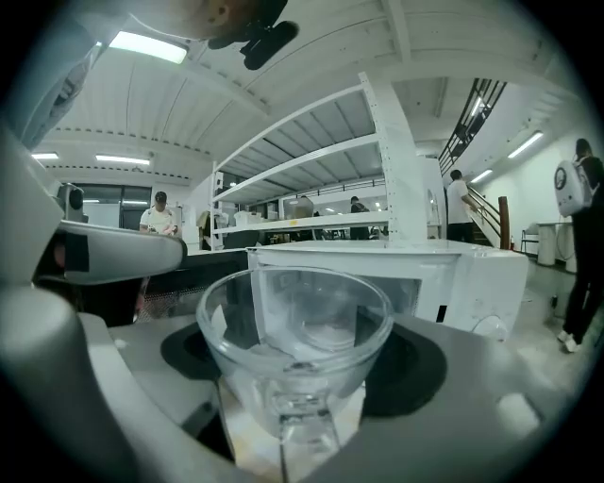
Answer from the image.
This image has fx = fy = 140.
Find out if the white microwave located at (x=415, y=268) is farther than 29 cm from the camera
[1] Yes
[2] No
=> 2
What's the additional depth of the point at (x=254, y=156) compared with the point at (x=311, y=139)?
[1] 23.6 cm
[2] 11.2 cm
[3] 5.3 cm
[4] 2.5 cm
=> 1
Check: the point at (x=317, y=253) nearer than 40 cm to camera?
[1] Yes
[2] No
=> 1
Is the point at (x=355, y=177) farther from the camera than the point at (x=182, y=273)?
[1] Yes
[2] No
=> 1
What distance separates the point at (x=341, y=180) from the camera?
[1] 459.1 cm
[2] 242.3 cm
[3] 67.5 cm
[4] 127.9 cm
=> 4
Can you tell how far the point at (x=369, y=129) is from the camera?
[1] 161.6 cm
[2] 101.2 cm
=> 2
